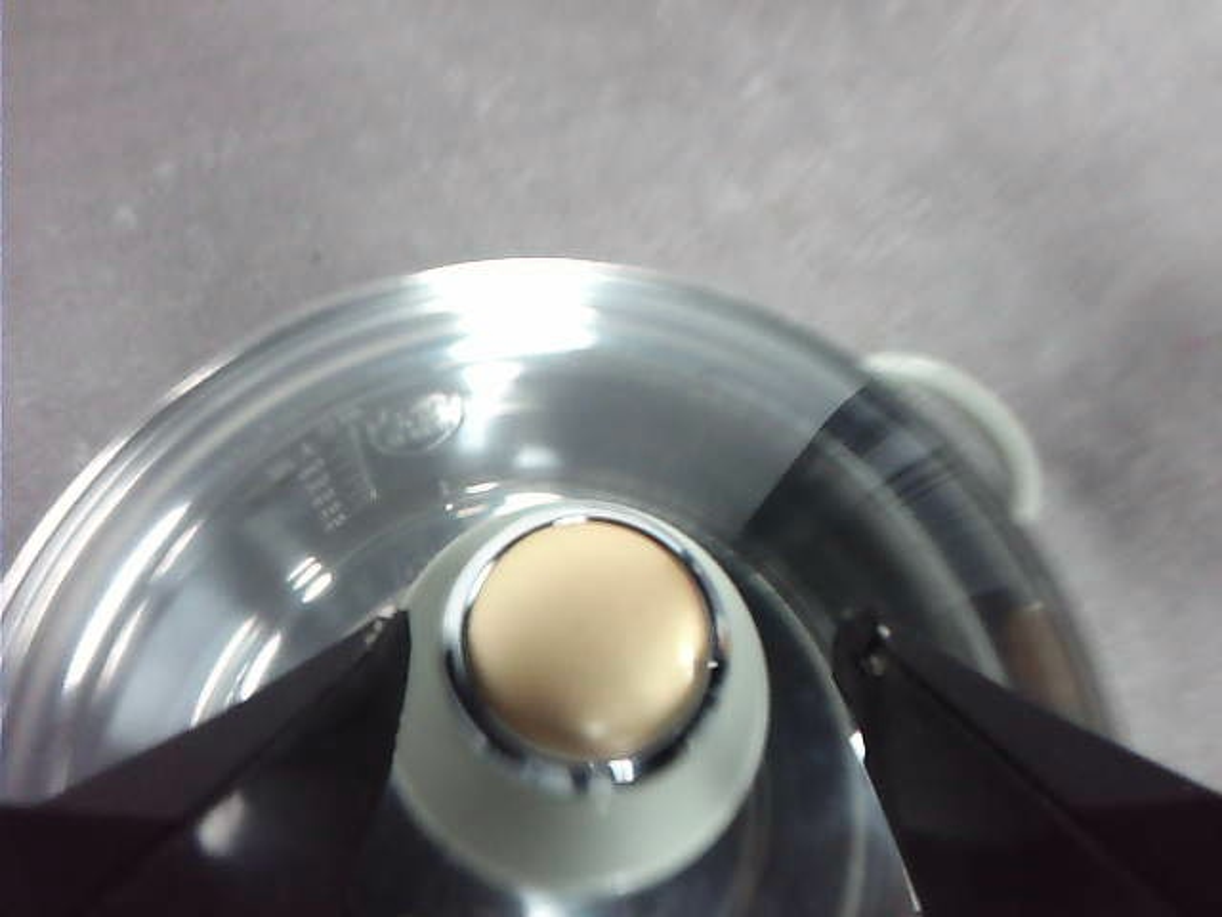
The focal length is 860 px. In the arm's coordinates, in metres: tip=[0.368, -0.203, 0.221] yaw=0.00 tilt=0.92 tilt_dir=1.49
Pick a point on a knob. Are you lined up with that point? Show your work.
Knob: pixel (589, 660)
Going straight down, the gripper lands at: (620, 649)
Error right in the picture ≈ -0.005 m
Error up in the picture ≈ -0.002 m
Picture right, in the arm's axes = (cos(yaw), sin(yaw)) = (cos(0.00), sin(0.00)) = (1.000, 0.000)
Picture up, in the arm's axes = (-sin(yaw), cos(yaw)) = (0.000, 1.000)
Move = error right × picture right + error up × picture up = -0.005 × (1.000, 0.000) + (-0.002) × (0.000, 1.000) = (-0.005, -0.002) m
Goal = tip + move = (0.368, -0.203) + (-0.005, -0.002) = (0.363, -0.205) m
Length of the move = √((-0.005)² + (-0.002)²) = 0.005 m
Lined up (within 0.02 m)? 0.005 < 0.02, so yes
